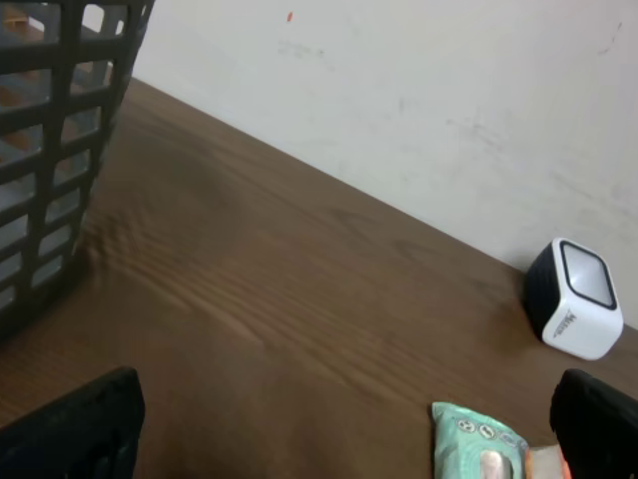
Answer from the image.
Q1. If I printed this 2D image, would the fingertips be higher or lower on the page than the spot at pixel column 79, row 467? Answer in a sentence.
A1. The fingertips are higher in the 2D image.

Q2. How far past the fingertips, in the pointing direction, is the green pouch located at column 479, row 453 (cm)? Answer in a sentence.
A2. The forward distance from the fingertips along the approach axis to the green pouch located at column 479, row 453 is 12.3cm.

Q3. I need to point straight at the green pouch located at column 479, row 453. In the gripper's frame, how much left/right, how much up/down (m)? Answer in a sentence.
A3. The alignment correction needed for the green pouch located at column 479, row 453 in the gripper's frame is 0.090m right and 0.180m down.

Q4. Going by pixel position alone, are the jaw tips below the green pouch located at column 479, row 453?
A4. No.

